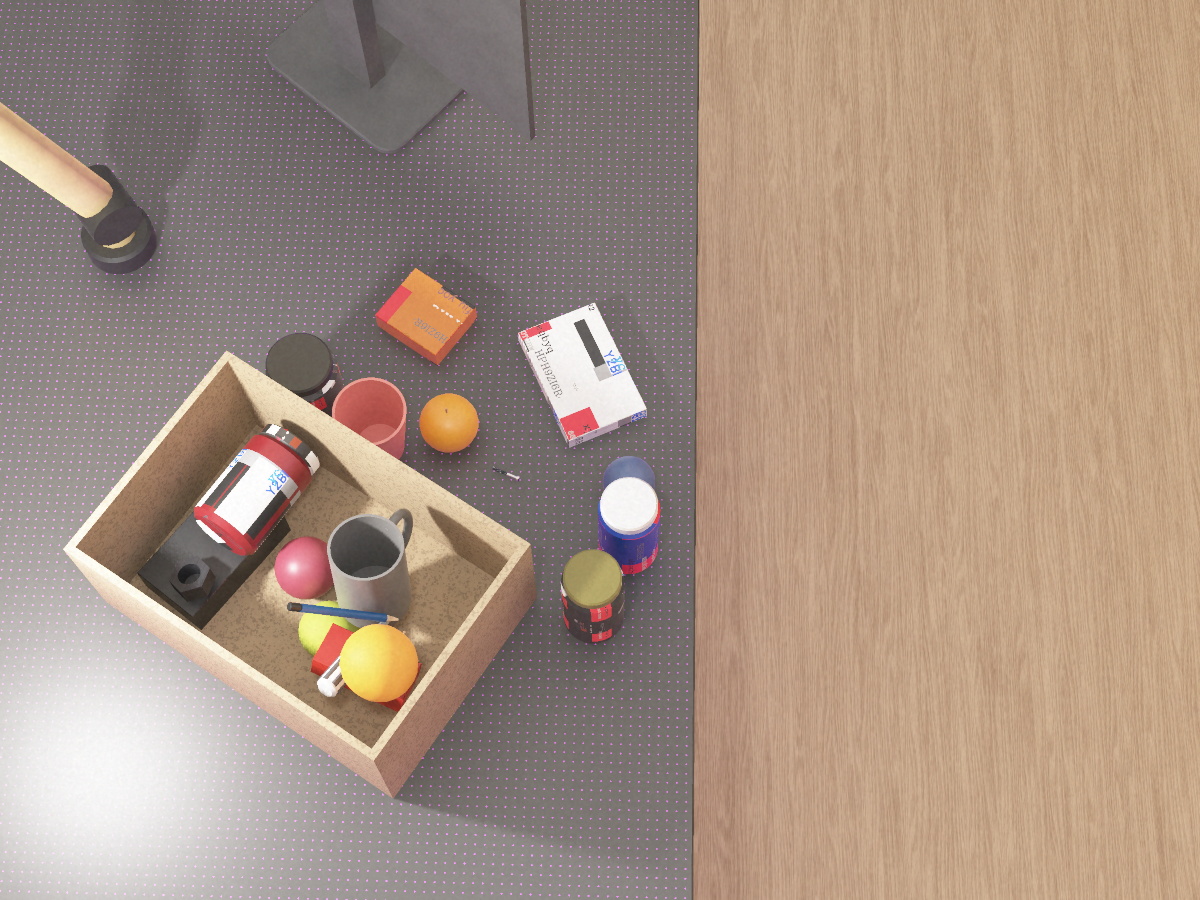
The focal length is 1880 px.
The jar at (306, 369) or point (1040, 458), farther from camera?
point (1040, 458)
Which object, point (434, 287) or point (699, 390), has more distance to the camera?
point (699, 390)
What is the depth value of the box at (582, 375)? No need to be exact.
around 208 cm
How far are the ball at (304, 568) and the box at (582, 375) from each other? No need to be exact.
around 38 cm
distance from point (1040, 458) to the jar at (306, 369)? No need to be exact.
around 126 cm
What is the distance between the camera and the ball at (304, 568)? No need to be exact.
around 195 cm
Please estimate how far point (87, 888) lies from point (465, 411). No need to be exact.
around 62 cm
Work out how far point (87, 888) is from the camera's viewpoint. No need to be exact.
around 189 cm
